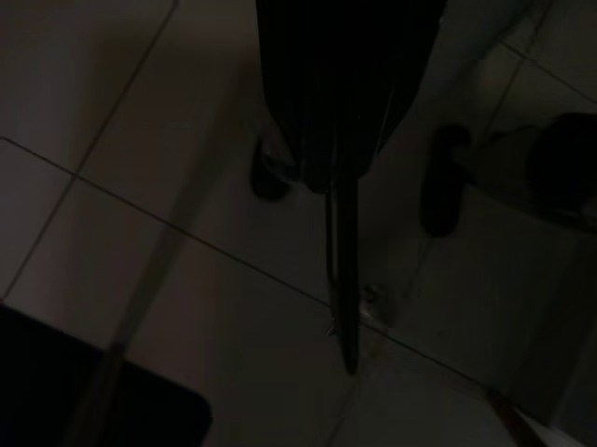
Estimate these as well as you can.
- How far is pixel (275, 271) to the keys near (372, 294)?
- about 7.1 inches
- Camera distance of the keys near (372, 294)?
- about 26.1 inches
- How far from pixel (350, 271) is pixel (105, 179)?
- about 25.3 inches
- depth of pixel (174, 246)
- about 24.9 inches
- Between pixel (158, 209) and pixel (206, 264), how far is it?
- about 4.9 inches
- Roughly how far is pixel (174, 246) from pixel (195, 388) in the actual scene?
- about 10.0 inches
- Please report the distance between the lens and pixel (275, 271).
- about 25.5 inches
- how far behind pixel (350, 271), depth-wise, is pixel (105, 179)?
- about 21.1 inches
